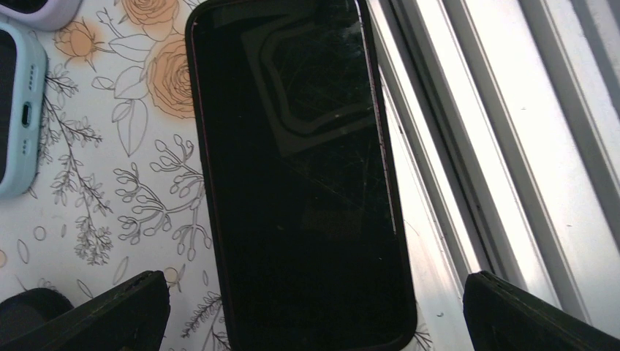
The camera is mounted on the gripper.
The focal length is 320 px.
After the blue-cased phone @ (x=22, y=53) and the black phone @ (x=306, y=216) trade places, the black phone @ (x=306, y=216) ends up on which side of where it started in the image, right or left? Left
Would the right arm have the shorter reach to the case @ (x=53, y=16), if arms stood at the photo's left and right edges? No
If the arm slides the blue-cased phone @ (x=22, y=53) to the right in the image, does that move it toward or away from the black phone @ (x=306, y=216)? Toward
